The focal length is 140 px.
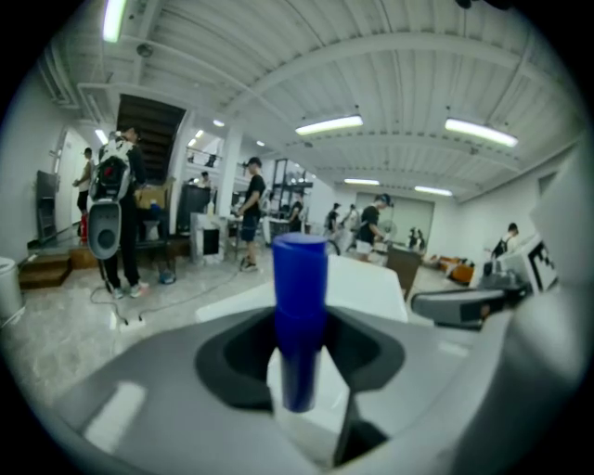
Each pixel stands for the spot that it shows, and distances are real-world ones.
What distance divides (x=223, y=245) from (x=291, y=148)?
3.003 metres

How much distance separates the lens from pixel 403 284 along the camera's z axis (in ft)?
5.385

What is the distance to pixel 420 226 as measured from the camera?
4418mm

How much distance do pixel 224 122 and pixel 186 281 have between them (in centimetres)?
278.3

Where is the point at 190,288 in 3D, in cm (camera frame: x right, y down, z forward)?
(-122.9, 58.4, 133.1)

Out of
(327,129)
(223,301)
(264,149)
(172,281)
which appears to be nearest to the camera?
(223,301)

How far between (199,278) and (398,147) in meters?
4.337

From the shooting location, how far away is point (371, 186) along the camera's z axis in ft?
17.268

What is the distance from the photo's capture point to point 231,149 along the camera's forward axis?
2248mm

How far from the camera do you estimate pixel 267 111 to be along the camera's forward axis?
2.064 metres

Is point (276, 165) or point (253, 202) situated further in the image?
point (276, 165)

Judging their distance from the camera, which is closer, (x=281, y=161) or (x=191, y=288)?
(x=191, y=288)

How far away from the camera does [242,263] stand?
7.220 ft

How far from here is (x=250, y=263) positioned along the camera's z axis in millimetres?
2144

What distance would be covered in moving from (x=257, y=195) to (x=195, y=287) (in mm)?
1380

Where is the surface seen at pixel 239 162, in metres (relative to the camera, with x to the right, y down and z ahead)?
(-3.235, -4.196, 6.989)

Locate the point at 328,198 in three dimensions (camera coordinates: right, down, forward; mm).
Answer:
(1422, -1803, 6336)

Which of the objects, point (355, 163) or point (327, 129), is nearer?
point (327, 129)

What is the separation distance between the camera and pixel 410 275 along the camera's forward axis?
5.205ft

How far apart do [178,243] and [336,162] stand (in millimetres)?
4482

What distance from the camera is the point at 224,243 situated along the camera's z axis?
2.172 m

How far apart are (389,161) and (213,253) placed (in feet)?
14.878

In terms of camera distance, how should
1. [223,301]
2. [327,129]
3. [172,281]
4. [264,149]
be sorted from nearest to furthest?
[223,301]
[172,281]
[327,129]
[264,149]
